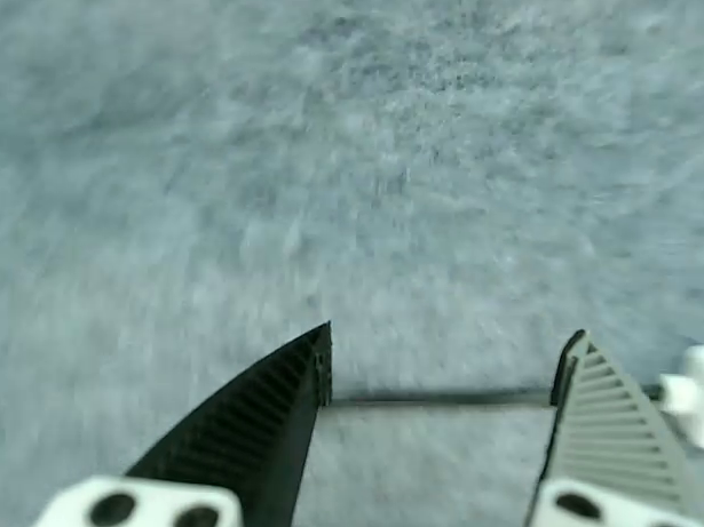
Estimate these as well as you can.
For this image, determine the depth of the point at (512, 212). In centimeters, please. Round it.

14cm.

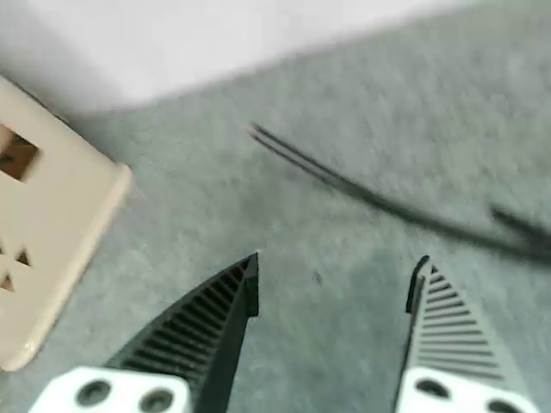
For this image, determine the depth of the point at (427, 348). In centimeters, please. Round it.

9cm.

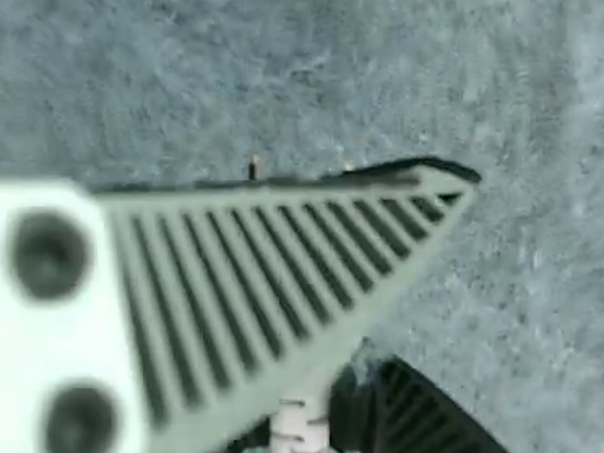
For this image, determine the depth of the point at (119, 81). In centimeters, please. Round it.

20cm.

